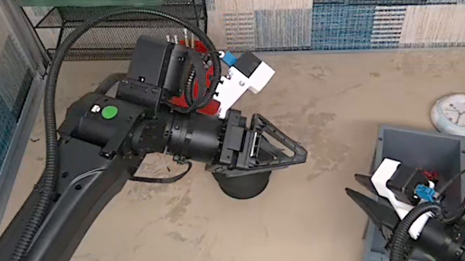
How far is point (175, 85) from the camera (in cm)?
59.3
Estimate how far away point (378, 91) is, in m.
1.168
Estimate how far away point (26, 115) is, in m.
1.196
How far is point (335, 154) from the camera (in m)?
1.061
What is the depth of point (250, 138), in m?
0.583
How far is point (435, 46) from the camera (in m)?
1.272
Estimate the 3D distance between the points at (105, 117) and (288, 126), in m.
0.623
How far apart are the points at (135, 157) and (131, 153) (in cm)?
1.1
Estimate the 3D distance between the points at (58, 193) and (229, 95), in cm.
23.4
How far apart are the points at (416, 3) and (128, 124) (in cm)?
84.9
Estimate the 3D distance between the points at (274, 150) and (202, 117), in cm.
11.5
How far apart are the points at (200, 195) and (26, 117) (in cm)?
48.2
